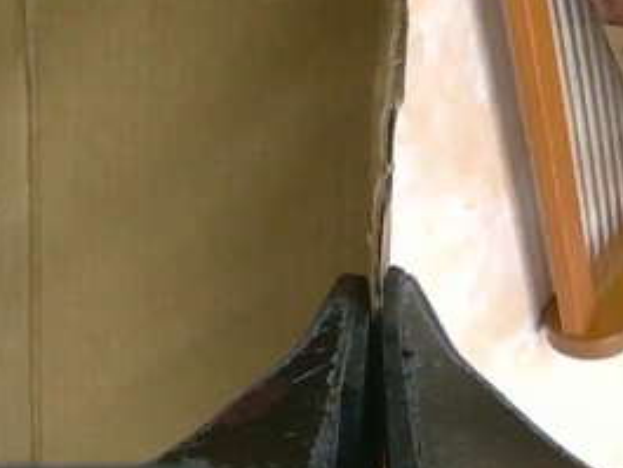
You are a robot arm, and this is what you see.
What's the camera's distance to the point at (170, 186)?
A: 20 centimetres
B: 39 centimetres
A
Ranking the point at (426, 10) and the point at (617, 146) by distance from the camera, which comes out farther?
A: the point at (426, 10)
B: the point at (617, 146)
B
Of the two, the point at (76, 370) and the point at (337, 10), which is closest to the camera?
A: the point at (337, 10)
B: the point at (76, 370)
A
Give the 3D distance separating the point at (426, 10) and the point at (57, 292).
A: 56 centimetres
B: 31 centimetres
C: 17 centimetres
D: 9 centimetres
C
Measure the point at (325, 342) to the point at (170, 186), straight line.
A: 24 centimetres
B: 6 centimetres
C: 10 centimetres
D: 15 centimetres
C
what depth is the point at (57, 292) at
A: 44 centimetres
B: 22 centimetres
B
